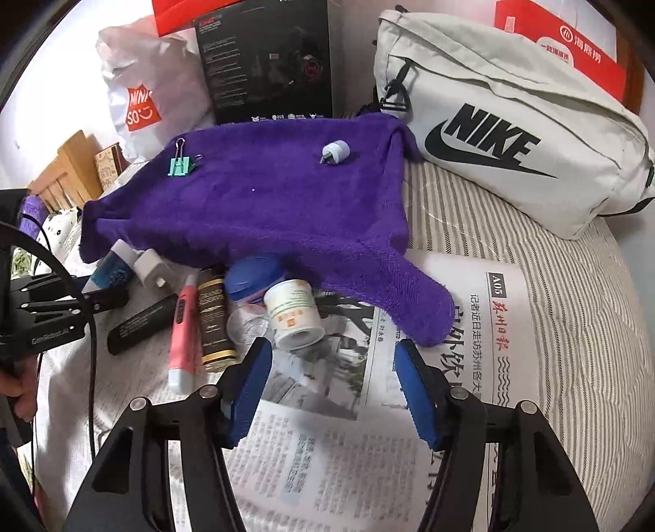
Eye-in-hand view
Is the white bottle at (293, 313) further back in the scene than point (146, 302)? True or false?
false

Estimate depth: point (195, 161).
around 29.5 cm

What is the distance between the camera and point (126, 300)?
around 16.8 cm

